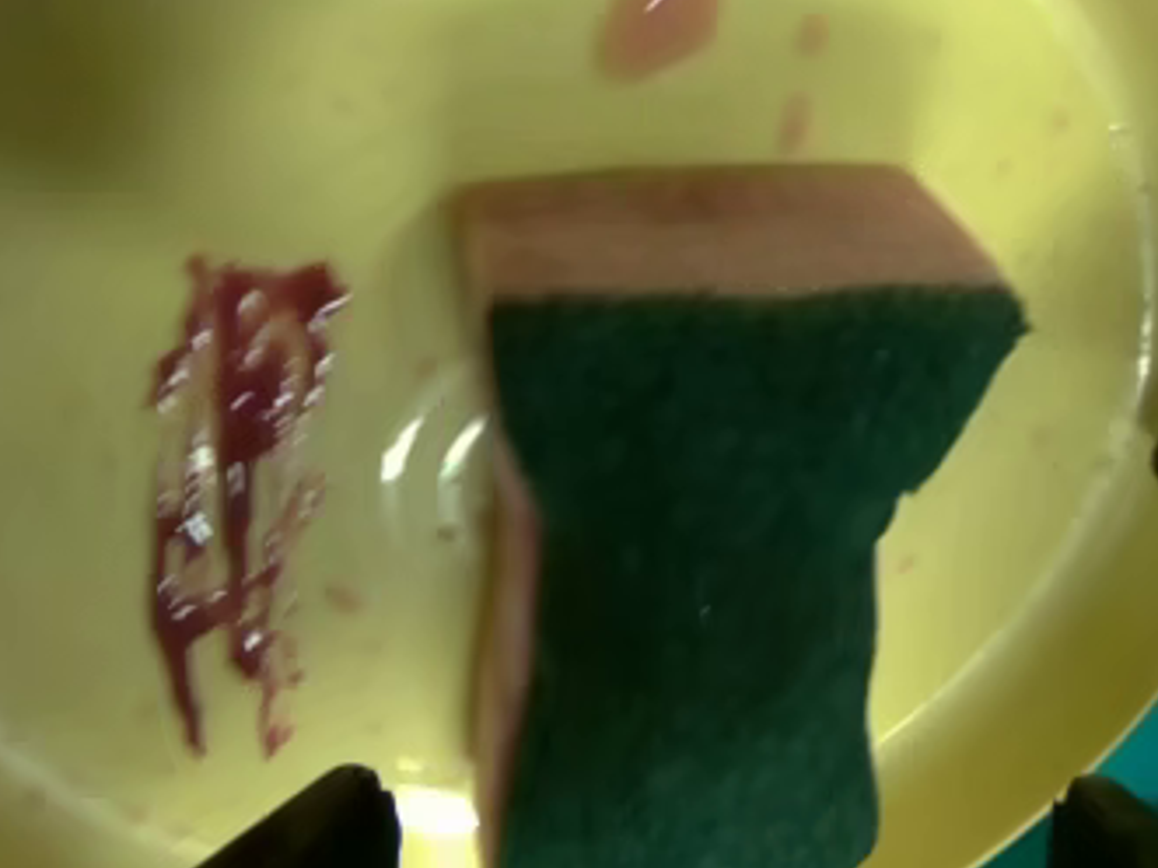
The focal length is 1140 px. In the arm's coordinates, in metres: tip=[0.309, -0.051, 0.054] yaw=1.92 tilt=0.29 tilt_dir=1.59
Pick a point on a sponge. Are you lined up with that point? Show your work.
Sponge: at (753, 320)
Going straight down, the gripper lands at: (634, 595)
Gap right in the picture: about 0.012 m
Gap up in the picture: about 0.032 m
Picture right, in the arm's axes = (cos(yaw), sin(yaw)) = (cos(1.92), sin(1.92)) = (-0.342, 0.940)
Picture up, in the arm's axes = (-sin(yaw), cos(yaw)) = (-0.940, -0.342)
Move = gap right * picture right + gap up * picture up = 0.012 * (-0.342, 0.940) + 0.032 * (-0.940, -0.342) = (-0.034, 0.000) m
New position = tip + move = (0.309, -0.051) + (-0.034, 0.000) = (0.275, -0.051) m
Length of the move = sqrt((-0.034)^2 + 0.000^2) = 0.034 m
Lined up (within 0.02 m)? 0.034 >= 0.02, so no
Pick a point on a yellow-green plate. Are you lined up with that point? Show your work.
Yellow-green plate: at (99, 33)
Going straight down, the gripper lands at: (634, 595)
Gap right in the picture: about -0.043 m
Gap up in the picture: about 0.054 m
Picture right, in the arm's axes = (cos(yaw), sin(yaw)) = (cos(1.92), sin(1.92)) = (-0.342, 0.940)
Picture up, in the arm's axes = (-sin(yaw), cos(yaw)) = (-0.940, -0.342)
Move = gap right * picture right + gap up * picture up = -0.043 * (-0.342, 0.940) + 0.054 * (-0.940, -0.342) = (-0.036, -0.059) m
New position = tip + move = (0.309, -0.051) + (-0.036, -0.059) = (0.273, -0.110) m
Length of the move = sqrt((-0.036)^2 + (-0.059)^2) = 0.069 m
Lined up (within 0.02 m)? 0.069 >= 0.02, so no
